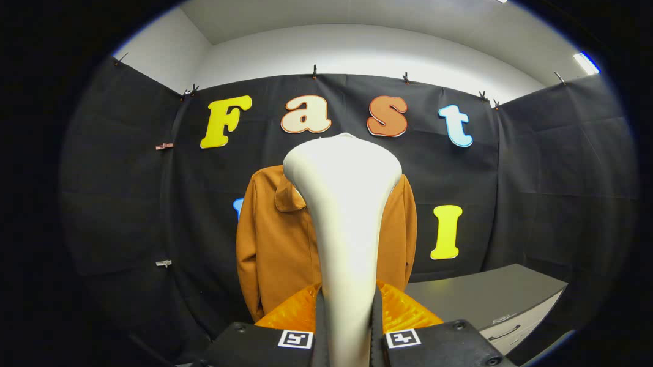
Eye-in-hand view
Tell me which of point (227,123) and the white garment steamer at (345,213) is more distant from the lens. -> That would be point (227,123).
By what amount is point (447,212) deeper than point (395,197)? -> Estimated 0.384m.
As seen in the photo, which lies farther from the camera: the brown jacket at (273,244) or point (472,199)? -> Point (472,199), I'd say.
